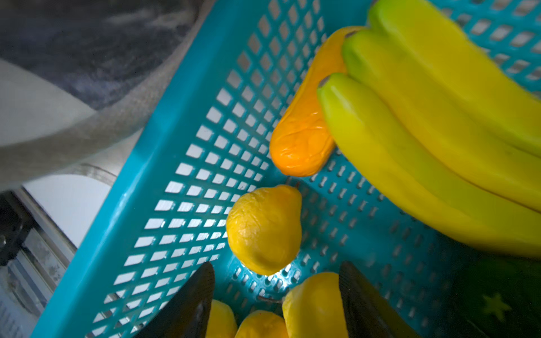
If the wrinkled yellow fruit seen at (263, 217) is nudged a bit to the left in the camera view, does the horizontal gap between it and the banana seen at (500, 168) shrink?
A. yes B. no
B

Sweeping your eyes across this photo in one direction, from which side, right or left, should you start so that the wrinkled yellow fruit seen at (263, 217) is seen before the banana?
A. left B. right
A

